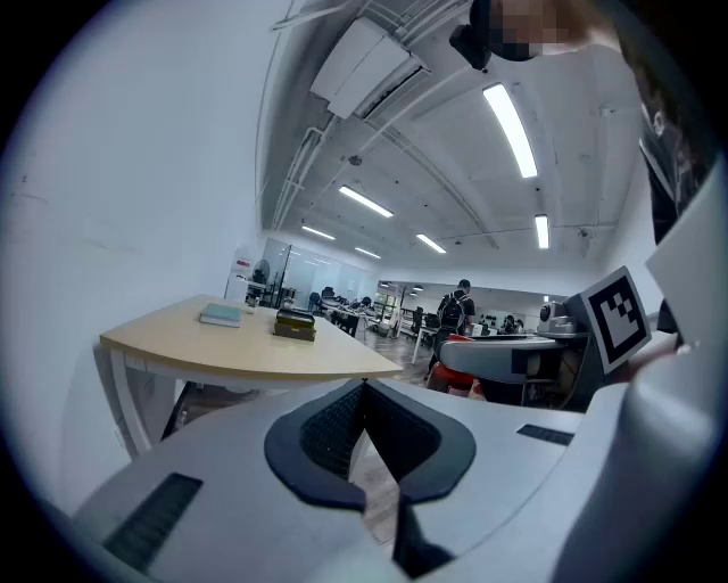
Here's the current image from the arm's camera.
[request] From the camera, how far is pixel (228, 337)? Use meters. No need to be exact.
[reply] 0.52 meters.
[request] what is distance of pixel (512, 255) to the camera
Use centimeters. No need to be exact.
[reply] 451 centimeters.
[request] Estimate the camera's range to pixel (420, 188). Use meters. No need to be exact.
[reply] 3.46 meters.
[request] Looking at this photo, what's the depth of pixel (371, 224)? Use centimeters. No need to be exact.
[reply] 602 centimeters.
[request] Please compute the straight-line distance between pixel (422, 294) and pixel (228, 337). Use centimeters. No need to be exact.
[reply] 602 centimeters.
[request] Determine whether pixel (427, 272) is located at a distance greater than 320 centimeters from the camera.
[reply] Yes.
